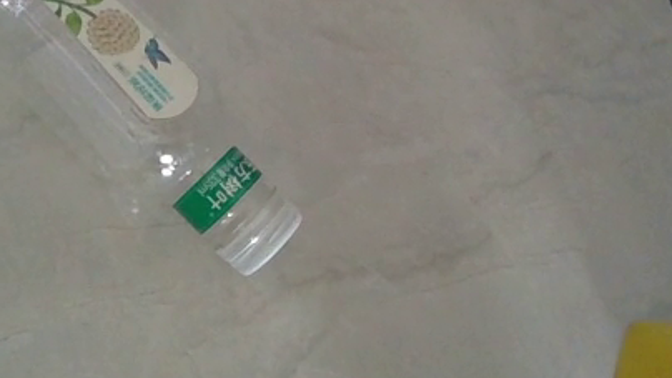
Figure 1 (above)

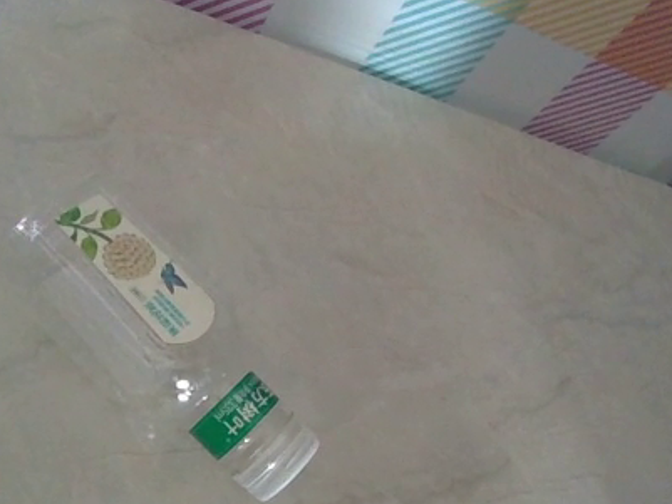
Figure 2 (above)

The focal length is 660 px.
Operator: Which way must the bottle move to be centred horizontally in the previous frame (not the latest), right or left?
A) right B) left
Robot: A
